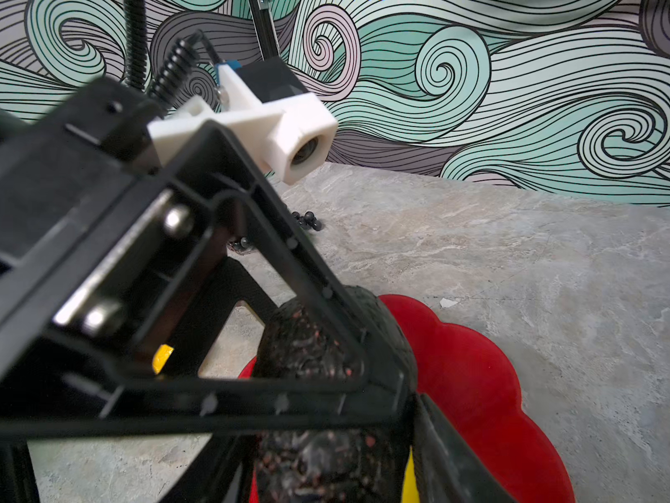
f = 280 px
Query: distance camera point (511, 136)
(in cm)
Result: 52.0 centimetres
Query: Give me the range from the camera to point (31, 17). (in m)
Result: 0.425 metres
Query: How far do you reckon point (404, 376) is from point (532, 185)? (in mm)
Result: 599 millimetres
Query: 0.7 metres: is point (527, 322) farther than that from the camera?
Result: no
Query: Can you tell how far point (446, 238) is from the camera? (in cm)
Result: 45.4 centimetres
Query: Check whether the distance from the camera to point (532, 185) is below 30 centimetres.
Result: no
